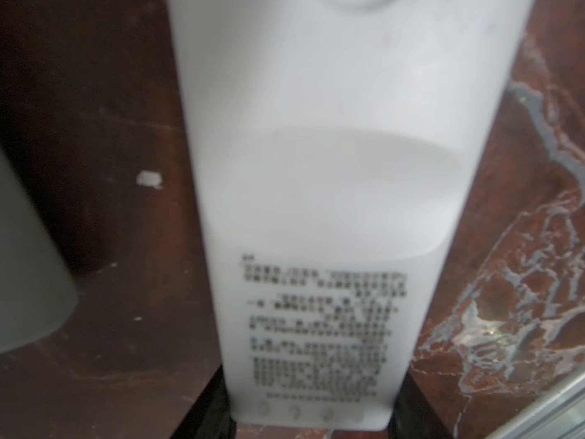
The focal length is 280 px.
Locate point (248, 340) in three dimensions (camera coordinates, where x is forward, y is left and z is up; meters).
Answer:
(0.067, 0.010, -0.026)

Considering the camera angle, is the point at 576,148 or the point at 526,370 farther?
the point at 526,370

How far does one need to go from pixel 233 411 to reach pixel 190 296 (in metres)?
0.032

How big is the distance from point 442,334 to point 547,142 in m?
0.066

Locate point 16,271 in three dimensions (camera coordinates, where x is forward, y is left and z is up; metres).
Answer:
(0.060, 0.055, -0.010)

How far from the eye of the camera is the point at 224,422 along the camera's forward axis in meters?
0.081

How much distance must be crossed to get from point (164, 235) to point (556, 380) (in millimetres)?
171

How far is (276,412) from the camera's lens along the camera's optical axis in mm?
79

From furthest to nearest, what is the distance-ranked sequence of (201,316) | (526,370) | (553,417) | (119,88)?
(553,417) > (526,370) > (201,316) > (119,88)

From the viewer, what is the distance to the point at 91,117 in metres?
0.058

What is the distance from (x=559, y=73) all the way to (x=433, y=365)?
98mm

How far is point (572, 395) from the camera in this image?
0.406 feet

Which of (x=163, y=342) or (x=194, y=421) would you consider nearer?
(x=194, y=421)

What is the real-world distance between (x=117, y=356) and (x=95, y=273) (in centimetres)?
3.3

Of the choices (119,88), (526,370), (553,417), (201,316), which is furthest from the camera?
(553,417)

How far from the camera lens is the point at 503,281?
0.282 ft

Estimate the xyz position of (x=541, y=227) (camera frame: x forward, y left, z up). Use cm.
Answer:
(7.6, -7.2, -0.2)

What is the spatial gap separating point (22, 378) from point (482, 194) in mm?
150

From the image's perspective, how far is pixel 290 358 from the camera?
2.70 inches

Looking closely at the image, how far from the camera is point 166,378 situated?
0.333 feet

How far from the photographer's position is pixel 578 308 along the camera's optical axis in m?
0.095

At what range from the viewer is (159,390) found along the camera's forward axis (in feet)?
0.343

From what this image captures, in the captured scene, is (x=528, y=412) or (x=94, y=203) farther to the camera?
(x=528, y=412)
